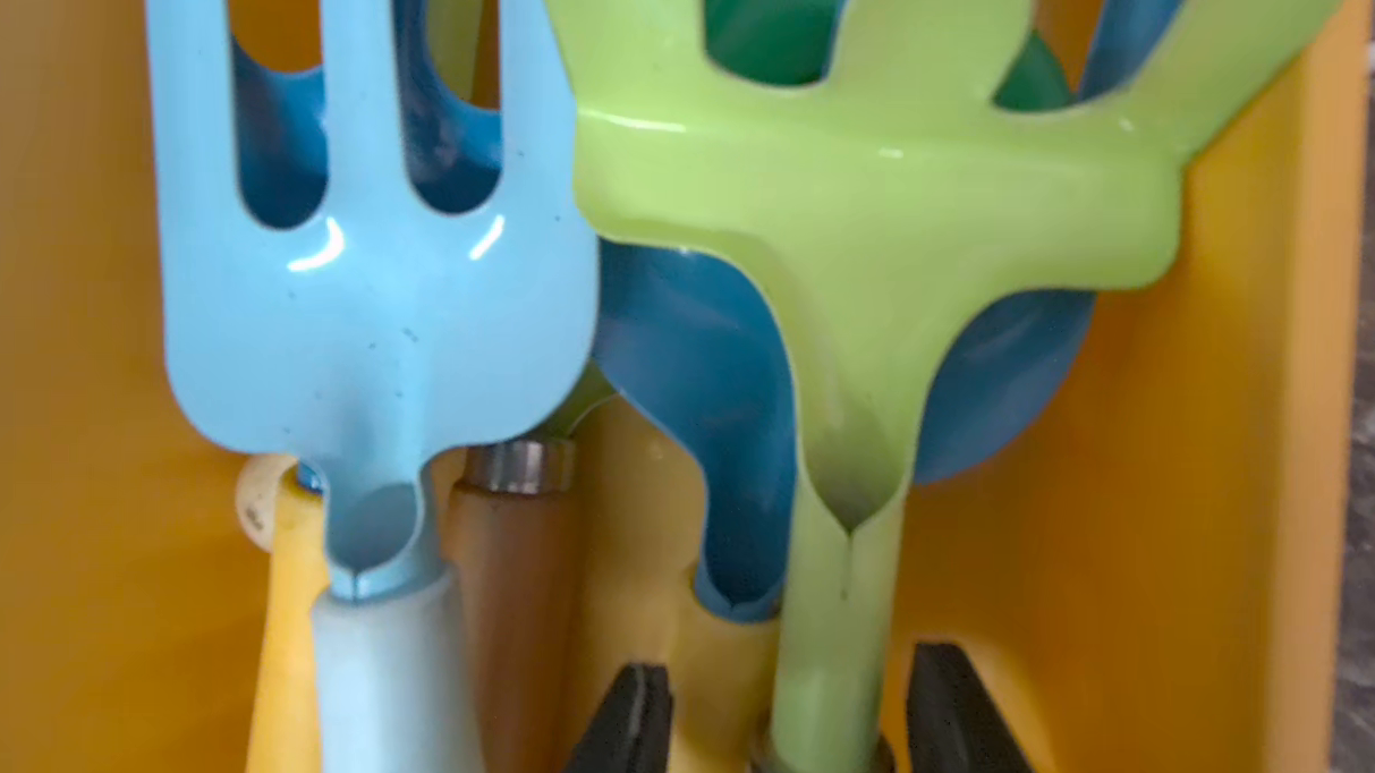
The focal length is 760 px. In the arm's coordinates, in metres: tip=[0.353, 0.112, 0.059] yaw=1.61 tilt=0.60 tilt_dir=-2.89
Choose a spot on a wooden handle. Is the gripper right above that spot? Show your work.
Wooden handle: pixel (508, 534)
Going straight down, the gripper lands at: (808, 716)
Offset right in the picture ≈ -0.051 m
Offset up in the picture ≈ 0.014 m
Picture right, in the arm's axes = (cos(yaw), sin(yaw)) = (cos(1.61), sin(1.61)) = (-0.039, 0.999)
Picture up, in the arm's axes = (-sin(yaw), cos(yaw)) = (-0.999, -0.039)
Move = offset right × picture right + offset up × picture up = -0.051 × (-0.039, 0.999) + 0.014 × (-0.999, -0.039) = (-0.012, -0.051) m
New position = tip + move = (0.353, 0.112) + (-0.012, -0.051) = (0.341, 0.061) m
Length of the move = √((-0.012)² + (-0.051)²) = 0.052 m
Lined up (within 0.02 m)? 0.052 ≥ 0.02, so no
